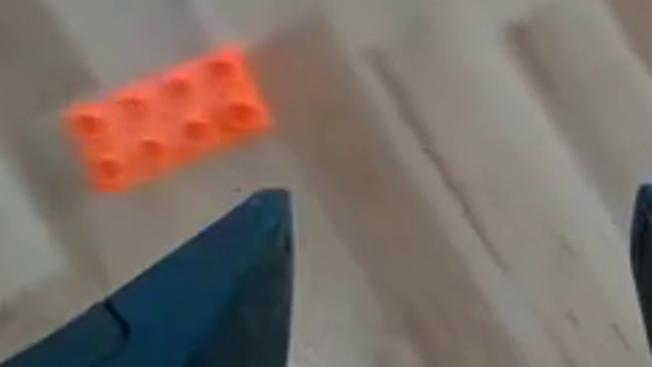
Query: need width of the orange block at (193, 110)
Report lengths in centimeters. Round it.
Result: 3cm
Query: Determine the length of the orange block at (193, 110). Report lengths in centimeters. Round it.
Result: 6cm
